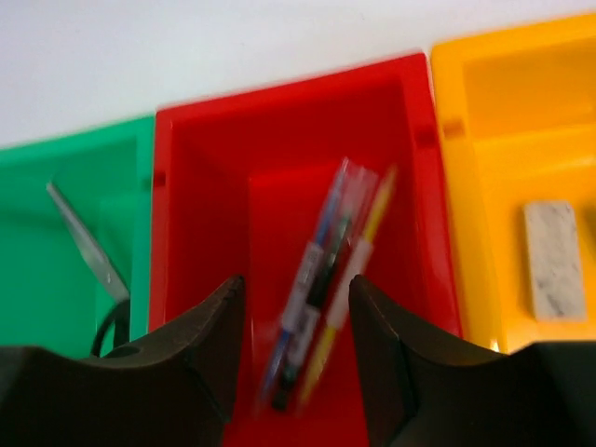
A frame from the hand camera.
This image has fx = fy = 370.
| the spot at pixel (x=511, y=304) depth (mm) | 170 |
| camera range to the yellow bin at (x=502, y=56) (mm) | 124 |
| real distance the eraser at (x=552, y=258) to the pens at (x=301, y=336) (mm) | 126 |
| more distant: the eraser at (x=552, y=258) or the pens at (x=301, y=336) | pens |
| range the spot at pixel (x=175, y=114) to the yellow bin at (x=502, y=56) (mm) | 129 |
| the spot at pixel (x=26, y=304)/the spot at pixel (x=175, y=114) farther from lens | spot at pixel (x=26, y=304) |
